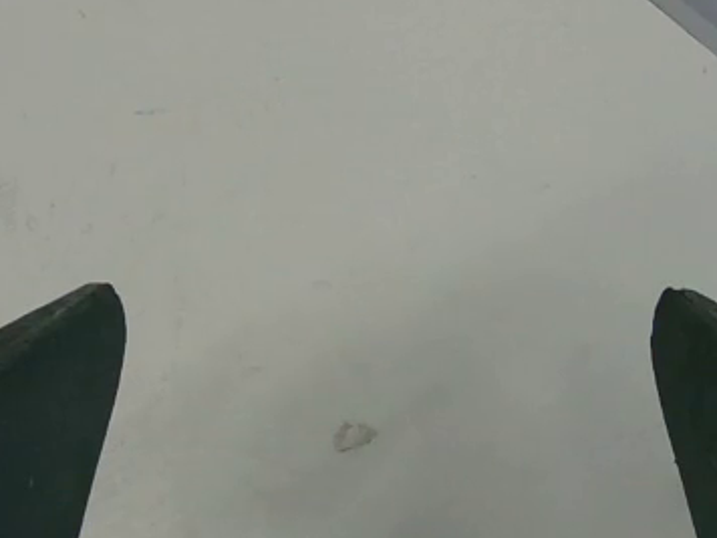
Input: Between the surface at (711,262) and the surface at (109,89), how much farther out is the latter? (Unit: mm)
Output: 58
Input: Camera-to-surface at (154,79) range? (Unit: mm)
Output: 318
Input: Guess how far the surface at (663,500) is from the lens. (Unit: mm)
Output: 225
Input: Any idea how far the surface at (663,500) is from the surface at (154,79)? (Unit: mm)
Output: 220
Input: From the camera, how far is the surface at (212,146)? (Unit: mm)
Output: 299
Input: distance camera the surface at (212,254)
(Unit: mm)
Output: 276
